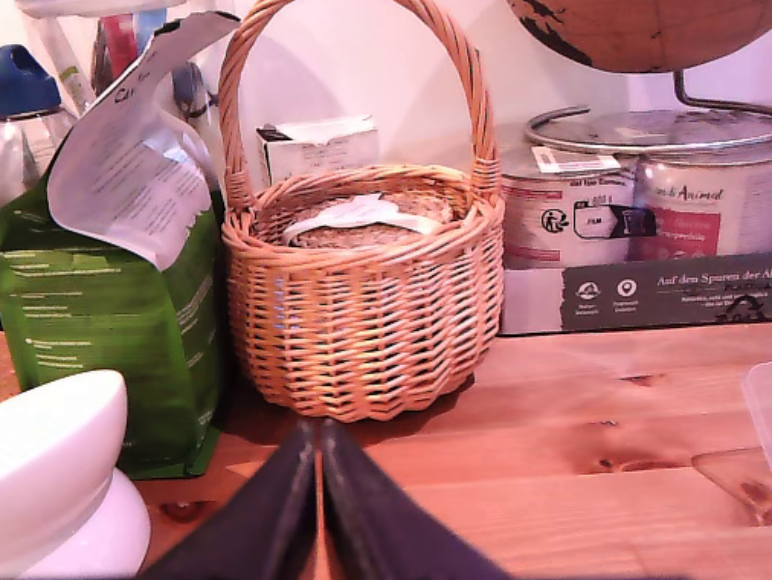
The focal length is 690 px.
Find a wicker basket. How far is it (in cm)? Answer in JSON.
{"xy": [360, 301], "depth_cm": 37.8}
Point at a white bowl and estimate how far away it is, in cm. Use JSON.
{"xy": [8, 483], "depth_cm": 26.8}
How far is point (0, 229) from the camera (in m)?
0.368
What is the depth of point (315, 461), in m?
0.114
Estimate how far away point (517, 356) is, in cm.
47.6
